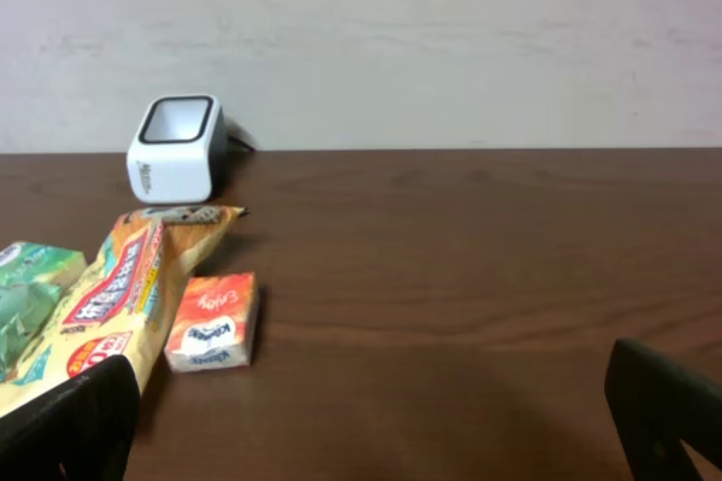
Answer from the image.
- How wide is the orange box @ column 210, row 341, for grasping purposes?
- 53 mm
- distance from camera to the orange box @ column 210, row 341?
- 293 mm
